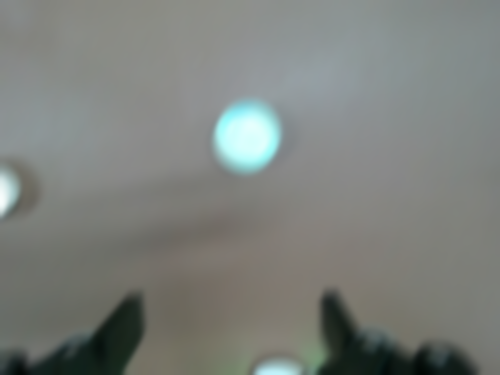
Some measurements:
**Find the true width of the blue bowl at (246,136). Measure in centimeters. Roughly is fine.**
12 centimetres wide.

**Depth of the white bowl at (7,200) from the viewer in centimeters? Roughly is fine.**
I'd estimate 59 centimetres.

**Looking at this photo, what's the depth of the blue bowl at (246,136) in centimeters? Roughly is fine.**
The depth is 59 centimetres.

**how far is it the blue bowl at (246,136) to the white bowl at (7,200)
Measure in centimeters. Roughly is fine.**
Approximately 49 centimetres.

